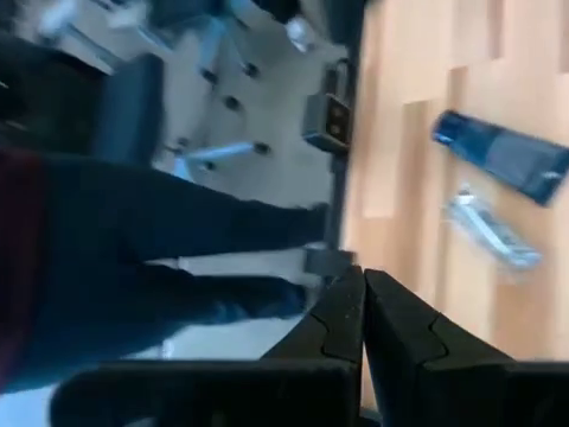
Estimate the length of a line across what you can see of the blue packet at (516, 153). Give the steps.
Actual size ≈ 10.4 cm
Endpoints: (444, 112), (563, 180)
Size in pixels = √((563 − 444)² + (180 − 112)²) = 137 px
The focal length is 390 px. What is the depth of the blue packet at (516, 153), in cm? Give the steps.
Depth = focal length × actual size ÷ size in pixels = 390 × 10.4 ÷ 137 = 29.6 cm
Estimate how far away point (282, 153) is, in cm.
161.7
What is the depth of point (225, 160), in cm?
183.0
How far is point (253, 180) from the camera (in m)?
1.687
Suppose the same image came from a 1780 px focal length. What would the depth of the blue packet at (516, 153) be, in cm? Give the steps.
Depth = focal length × actual size ÷ size in pixels = 1780 × 10.4 ÷ 137 = 135.1 cm
